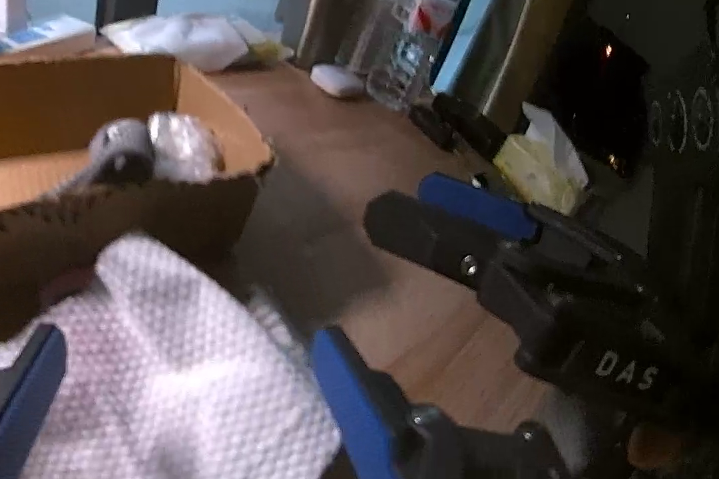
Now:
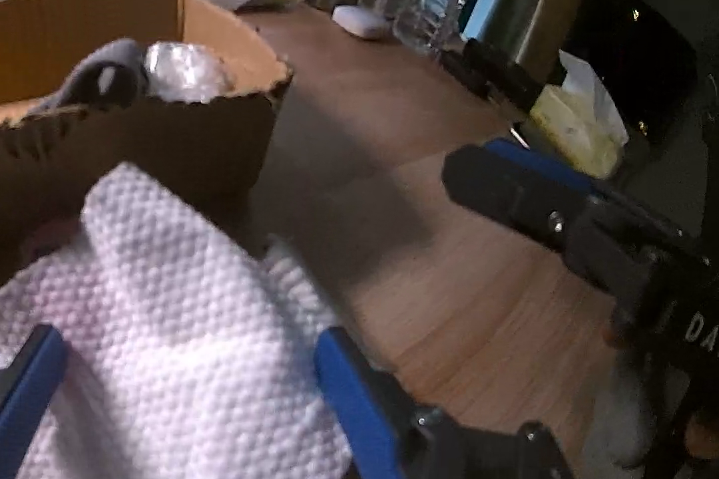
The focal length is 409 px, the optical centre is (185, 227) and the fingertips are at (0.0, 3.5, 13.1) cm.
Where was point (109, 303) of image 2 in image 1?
[125, 336]
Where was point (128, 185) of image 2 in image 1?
[134, 246]
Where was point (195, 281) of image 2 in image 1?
[192, 317]
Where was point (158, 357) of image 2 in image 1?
[169, 381]
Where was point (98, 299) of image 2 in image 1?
[115, 333]
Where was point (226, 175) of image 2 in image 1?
[215, 234]
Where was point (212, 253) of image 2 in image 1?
[204, 294]
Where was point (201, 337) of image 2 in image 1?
[200, 362]
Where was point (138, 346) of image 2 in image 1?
[152, 372]
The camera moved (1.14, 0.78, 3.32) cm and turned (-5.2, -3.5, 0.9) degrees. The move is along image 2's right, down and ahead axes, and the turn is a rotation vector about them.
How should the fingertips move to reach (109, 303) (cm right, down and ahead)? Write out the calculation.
Same point in image 1: (125, 336)
Lens distortion: small
Corrected for the turn = (125, 336) rotated by (5.2, 3.5, -0.9) degrees = (153, 297)
Parallax in x = 153 - 109 = 44 px
Pixels from centre = 153 - 185 = -32 px
Depth = (focal length · move right - pixels from centre · move ahead) / parallax = (409 · 1.14 - (-32) · 3.32) / 44 = (466.26 - (-106.24)) / 44 = 572.5 / 44 = 13.0 cm
Right of the camera = (x - centre x) · depth / focal length = (109 - 185) · 13.0 / 409 = -2.4 cm
Down from the camera = (y - centre y) · depth / focal length = (303 - 227) · 13.0 / 409 = 2.4 cm
Offset = (right, down, depth) - fingertips = (-2.4, 2.4, 13.0) - (0.0, 3.5, 13.1) = (-2.4, -1.1, -0.1) cm
Would closing now pinch that exact spot? maybe
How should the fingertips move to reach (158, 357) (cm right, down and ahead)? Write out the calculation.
Same point in image 1: (169, 381)
Lens distortion: small
Corrected for the turn = (169, 381) rotated by (5.2, 3.5, -0.9) degrees = (196, 340)
Parallax in x = 196 - 158 = 38 px
Pixels from centre = 196 - 185 = 11 px
Depth = (focal length · move right - pixels from centre · move ahead) / parallax = (409 · 1.14 - 11 · 3.32) / 38 = (466.26 - 36.52) / 38 = 429.74 / 38 = 11.3 cm
Right of the camera = (x - centre x) · depth / focal length = (158 - 185) · 11.3 / 409 = -0.7 cm
Down from the camera = (y - centre y) · depth / focal length = (357 - 227) · 11.3 / 409 = 3.6 cm
Offset = (right, down, depth) - fingertips = (-0.7, 3.6, 11.3) - (0.0, 3.5, 13.1) = (-0.7, 0.1, -1.8) cm
Would closing now pinch that exact spot? yes
